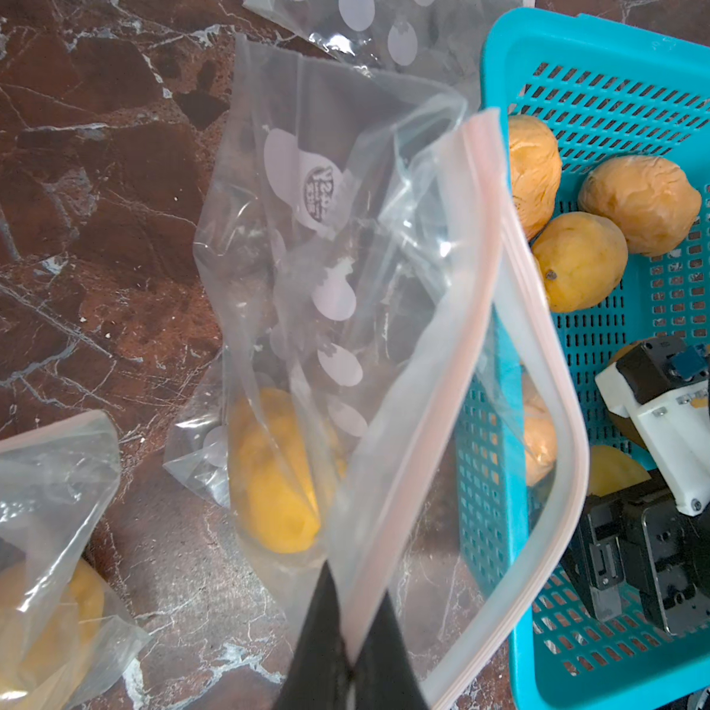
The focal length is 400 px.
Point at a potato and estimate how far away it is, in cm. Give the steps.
Location: (636, 190)
Endpoints: (602, 164), (686, 237)
Size in pixels = sqrt((686 - 602)^2 + (237 - 164)^2) = 111 px
Physical size: about 8.5 cm
Depth = focal length * physical size / size in pixels = 400 * 8.5 / 111 = 30.6 cm
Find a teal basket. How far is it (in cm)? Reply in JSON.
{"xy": [628, 92], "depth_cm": 25.5}
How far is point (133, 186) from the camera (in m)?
0.24
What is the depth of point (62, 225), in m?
0.23
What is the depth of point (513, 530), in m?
0.19
